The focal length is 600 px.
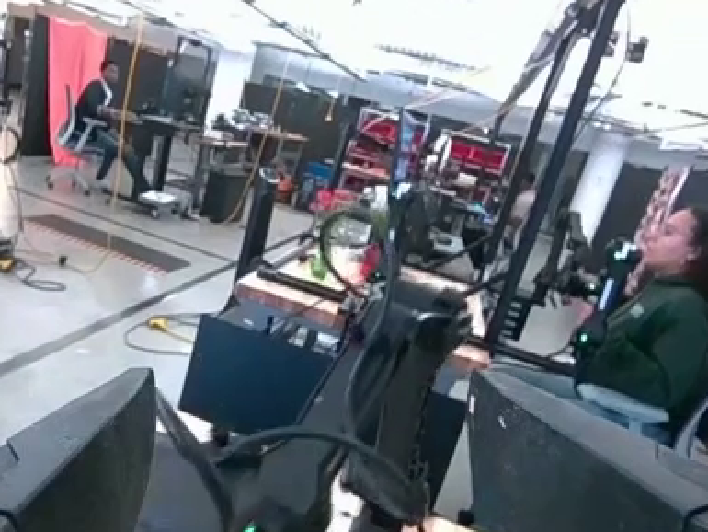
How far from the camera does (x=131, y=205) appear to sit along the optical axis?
222.21 inches

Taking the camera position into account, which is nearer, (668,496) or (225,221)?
(668,496)

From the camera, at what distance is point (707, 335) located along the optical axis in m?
1.789

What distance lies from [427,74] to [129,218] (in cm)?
299.8

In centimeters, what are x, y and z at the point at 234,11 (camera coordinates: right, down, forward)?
(-102.5, -215.4, 505.8)

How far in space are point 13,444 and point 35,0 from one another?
5758 mm

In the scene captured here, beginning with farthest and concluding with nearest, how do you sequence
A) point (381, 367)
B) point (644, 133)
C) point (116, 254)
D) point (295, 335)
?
point (644, 133) > point (116, 254) > point (295, 335) > point (381, 367)

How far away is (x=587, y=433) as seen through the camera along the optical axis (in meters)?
0.082

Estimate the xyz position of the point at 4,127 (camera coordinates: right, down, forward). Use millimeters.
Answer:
(-2485, -992, 3964)

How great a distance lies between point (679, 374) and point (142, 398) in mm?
1936

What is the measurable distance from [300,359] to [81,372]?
1459 mm

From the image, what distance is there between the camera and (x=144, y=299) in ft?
12.483

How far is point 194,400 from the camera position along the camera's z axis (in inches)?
75.04

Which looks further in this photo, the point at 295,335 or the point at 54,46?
the point at 54,46

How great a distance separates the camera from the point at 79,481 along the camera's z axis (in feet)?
0.219

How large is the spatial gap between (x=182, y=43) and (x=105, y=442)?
5.554 m

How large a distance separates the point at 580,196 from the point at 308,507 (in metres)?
4.950

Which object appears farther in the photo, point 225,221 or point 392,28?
point 225,221

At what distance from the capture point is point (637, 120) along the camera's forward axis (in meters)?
4.924

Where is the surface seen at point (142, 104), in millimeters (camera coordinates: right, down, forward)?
(-1897, -1453, 5186)

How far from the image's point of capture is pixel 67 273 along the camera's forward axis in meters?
3.837

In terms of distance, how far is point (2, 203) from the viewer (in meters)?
4.006

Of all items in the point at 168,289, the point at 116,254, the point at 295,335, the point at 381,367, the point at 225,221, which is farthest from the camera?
the point at 225,221
